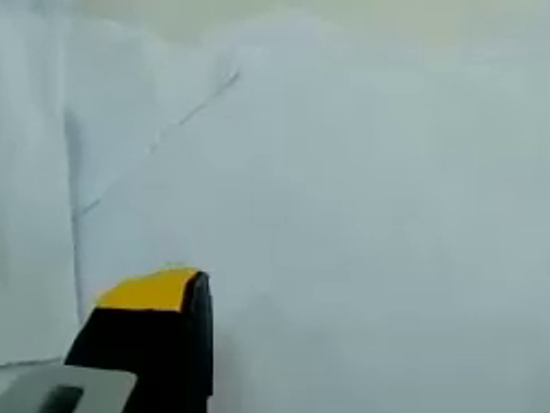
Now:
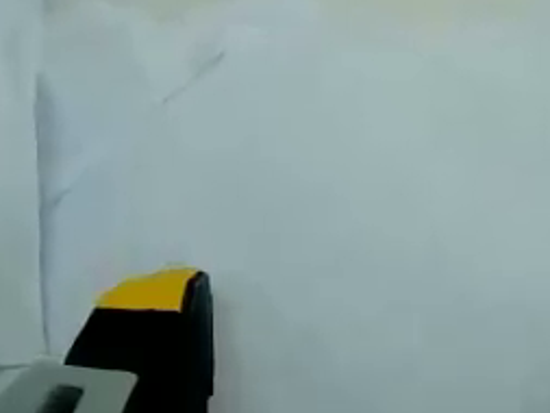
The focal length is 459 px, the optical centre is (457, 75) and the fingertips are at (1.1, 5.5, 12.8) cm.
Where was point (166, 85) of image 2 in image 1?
[182, 104]
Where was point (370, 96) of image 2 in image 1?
[380, 112]
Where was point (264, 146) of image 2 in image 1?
[280, 160]
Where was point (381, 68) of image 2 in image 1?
[390, 85]
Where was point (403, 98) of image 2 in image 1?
[411, 114]
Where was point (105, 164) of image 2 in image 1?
[127, 178]
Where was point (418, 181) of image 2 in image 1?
[425, 190]
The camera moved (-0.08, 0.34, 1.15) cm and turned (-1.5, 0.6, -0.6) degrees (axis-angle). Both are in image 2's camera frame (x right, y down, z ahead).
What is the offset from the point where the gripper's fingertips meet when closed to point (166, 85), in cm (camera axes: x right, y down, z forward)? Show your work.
Same point in image 1: (182, 104)
Lens distortion: too large to triangulate
Estimated depth ~ 20.0 cm
Right of the camera ~ -14.9 cm
Down from the camera ~ 0.5 cm
Offset = (right, down, depth) - fingertips = (-14.9, 0.5, 20.0) - (1.1, 5.5, 12.8) = (-16.0, -5.0, 7.2) cm
Would the fingertips close on that exact spot? no
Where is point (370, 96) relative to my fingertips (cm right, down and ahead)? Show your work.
Same point in image 1: (380, 112)
Lens distortion: small
Without the rotation = (380, 112) rotated by (1.5, -0.6, 0.6) degrees = (375, 99)
Disparity in x = 375 - 370 = 5 px, too small to triangulate
Estimated depth ~ 19.6 cm
Right of the camera = (x - centre x) * depth / focal length = (370 - 457) * 19.6 / 459 = -3.7 cm
Down from the camera = (y - centre y) * depth / focal length = (96 - 75) * 19.6 / 459 = 0.9 cm
Offset = (right, down, depth) - fingertips = (-3.7, 0.9, 19.6) - (1.1, 5.5, 12.8) = (-4.8, -4.6, 6.8) cm
Would the fingertips close on that exact spot? no
